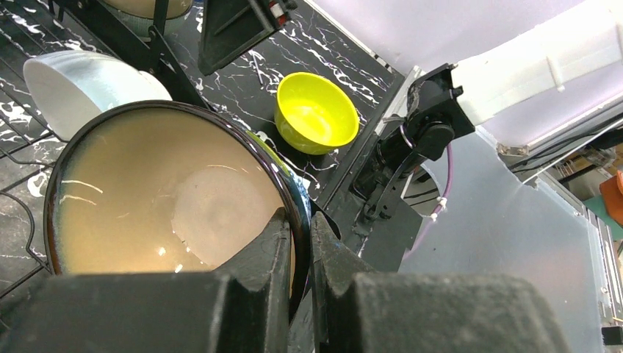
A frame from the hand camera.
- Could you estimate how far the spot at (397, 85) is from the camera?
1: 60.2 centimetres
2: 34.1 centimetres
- 1
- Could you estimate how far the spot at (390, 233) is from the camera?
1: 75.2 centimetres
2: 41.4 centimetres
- 2
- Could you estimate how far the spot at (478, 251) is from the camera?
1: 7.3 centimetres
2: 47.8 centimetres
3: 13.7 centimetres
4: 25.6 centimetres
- 2
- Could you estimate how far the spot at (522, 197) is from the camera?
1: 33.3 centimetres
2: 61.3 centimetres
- 2
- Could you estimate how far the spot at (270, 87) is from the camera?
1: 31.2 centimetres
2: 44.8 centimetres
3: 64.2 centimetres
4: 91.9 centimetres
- 2
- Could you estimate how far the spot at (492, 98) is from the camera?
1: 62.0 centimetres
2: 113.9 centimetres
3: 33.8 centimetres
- 3
